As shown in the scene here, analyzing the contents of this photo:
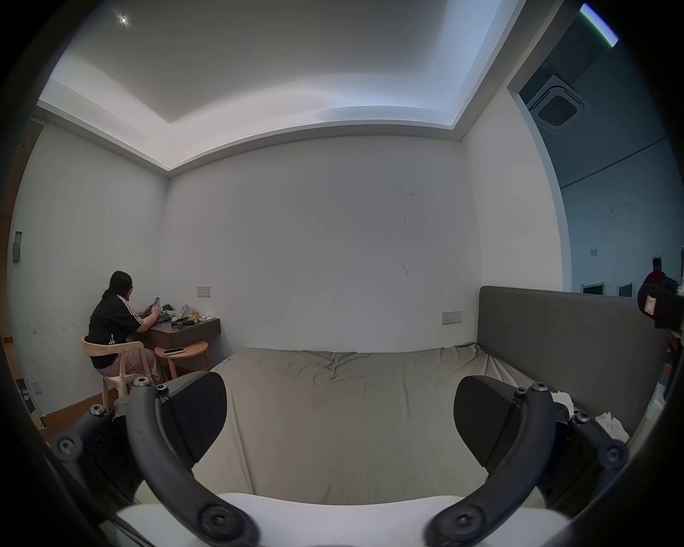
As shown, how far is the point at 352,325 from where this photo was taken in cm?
152.5

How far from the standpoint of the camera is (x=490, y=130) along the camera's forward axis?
0.986 m

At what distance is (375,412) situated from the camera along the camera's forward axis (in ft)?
2.498

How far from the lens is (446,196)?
147.2 centimetres

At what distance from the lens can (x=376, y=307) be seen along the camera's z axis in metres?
1.511

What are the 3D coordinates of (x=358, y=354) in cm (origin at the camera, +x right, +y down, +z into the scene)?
(12.5, 61.5, 148.2)

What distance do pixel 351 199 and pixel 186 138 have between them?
2.211 metres

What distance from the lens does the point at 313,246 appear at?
1.559 meters

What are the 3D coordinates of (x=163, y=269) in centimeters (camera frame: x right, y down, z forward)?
(-201.9, -5.7, 171.3)

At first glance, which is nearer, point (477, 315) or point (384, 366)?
point (384, 366)

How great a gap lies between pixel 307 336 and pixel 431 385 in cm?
99.3

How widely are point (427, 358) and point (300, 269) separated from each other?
3.837ft

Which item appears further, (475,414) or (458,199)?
(458,199)

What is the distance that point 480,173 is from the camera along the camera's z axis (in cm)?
128.5

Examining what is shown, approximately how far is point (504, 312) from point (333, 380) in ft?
3.887

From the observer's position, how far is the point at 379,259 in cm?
151.4

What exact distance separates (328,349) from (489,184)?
1.825 m

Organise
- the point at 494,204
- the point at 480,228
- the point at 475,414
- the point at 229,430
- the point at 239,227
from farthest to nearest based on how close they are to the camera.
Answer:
the point at 239,227 > the point at 480,228 > the point at 494,204 > the point at 229,430 > the point at 475,414

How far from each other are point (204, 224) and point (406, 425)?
2.204 metres

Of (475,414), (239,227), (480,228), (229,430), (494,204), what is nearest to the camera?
(475,414)

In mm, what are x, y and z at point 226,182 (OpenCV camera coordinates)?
(-1137, -897, 1648)

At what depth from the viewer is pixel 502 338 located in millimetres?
1046

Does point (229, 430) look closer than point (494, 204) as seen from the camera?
Yes
